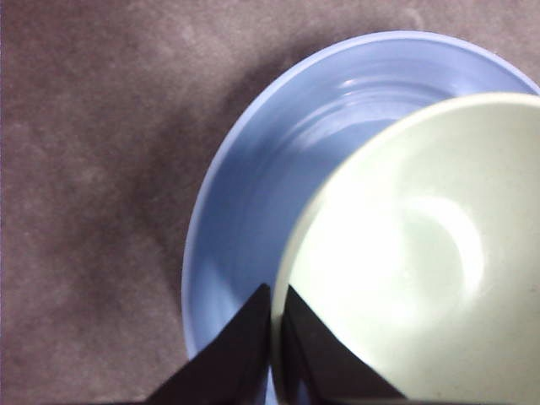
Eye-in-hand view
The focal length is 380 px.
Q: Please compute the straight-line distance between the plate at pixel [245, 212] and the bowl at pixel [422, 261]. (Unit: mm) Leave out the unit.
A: 75
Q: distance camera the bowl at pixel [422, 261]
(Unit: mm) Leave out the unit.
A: 157
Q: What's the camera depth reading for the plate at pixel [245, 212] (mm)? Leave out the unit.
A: 150
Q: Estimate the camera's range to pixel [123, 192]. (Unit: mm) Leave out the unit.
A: 150
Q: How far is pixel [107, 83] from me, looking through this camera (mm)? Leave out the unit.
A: 151
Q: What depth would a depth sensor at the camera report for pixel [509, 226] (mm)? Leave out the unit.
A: 149
